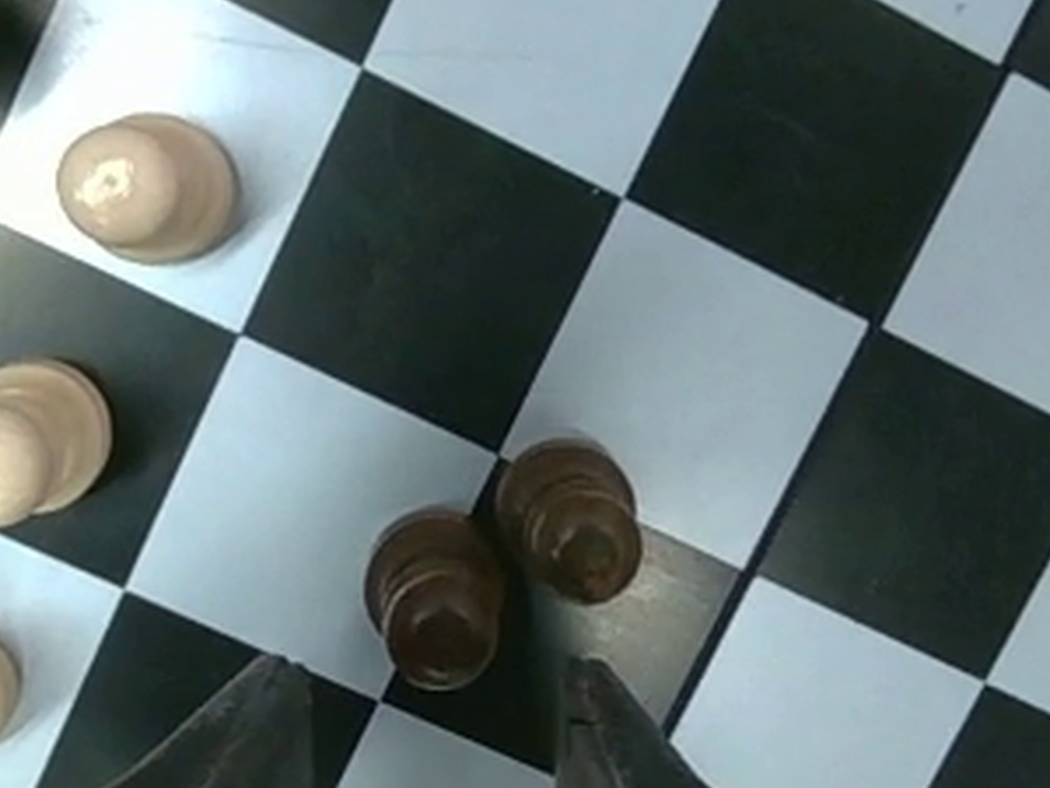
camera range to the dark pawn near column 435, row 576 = 15.3 centimeters
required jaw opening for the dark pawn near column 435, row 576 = 1.5 centimeters
